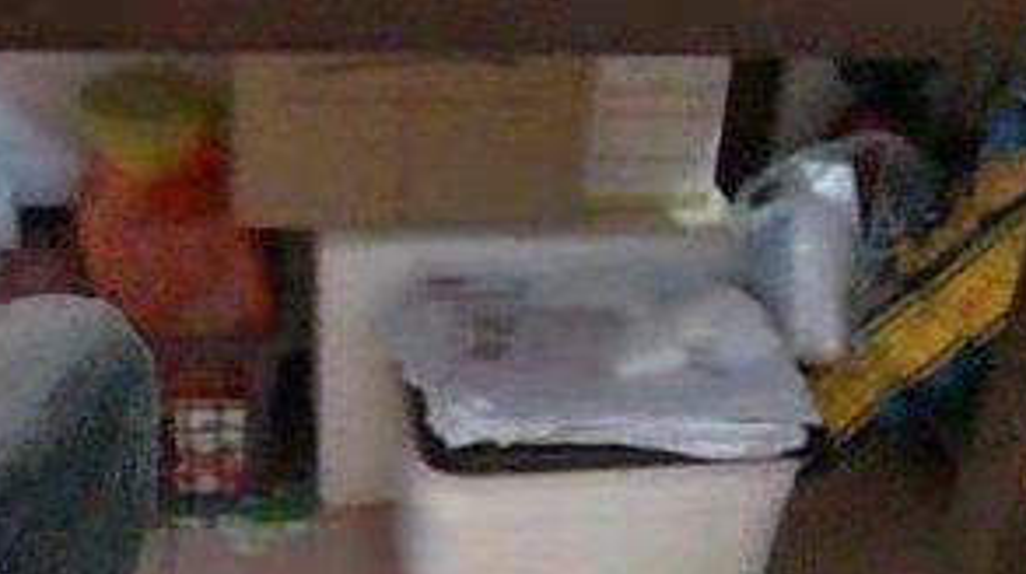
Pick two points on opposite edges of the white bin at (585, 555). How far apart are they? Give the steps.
Real span ≈ 30.0 cm
Edge pixels: (402, 539), (764, 572)
Span in pixels = √((764 - 402)² + (572 - 539)²) = 364 px
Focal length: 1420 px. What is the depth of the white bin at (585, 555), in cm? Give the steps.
Depth = focal length × real span / span in pixels = 1420 × 30.0 / 364 = 117.0 cm
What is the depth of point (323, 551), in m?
1.27
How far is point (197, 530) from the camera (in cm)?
127.7
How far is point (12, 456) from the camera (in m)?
0.08
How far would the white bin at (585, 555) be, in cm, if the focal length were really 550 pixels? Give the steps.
Depth = focal length × real span / span in pixels = 550 × 30.0 / 364 = 45.3 cm
